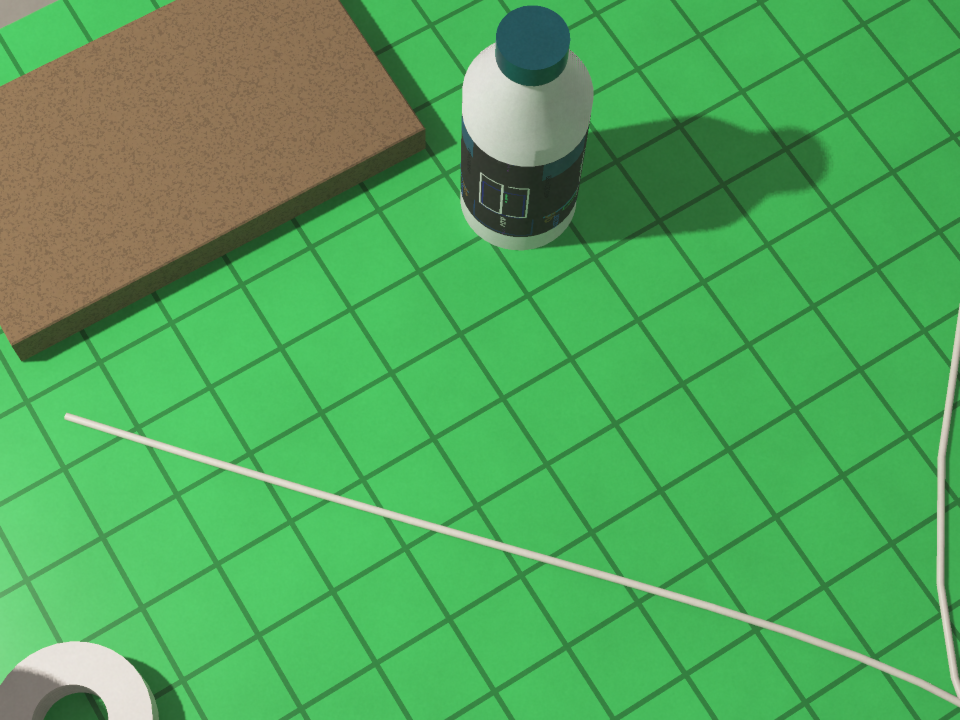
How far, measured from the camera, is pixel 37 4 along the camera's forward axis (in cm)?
192.8

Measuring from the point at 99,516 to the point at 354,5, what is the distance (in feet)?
0.940

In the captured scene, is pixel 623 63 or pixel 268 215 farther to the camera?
pixel 623 63

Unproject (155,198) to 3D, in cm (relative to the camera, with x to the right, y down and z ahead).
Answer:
(-15.1, -7.5, 80.3)

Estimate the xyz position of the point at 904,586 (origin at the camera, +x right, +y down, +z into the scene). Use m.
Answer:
(0.188, 0.101, 0.766)

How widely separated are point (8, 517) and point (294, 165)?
8.15 inches

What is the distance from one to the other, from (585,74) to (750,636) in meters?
0.254

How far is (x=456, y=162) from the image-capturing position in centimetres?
83.7

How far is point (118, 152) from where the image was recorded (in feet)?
2.660

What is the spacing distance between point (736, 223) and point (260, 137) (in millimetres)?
230

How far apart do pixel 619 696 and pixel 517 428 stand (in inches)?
5.09

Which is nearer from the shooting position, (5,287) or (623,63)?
(5,287)

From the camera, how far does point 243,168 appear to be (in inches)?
31.85

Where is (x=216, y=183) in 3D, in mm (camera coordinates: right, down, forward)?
(-123, -82, 806)

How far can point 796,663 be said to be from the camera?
2.470 ft

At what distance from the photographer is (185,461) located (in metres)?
0.780

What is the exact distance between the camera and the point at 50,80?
0.824 metres

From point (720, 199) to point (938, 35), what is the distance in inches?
5.79

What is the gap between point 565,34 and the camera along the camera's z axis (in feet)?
2.283

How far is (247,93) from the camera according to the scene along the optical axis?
2.701 ft
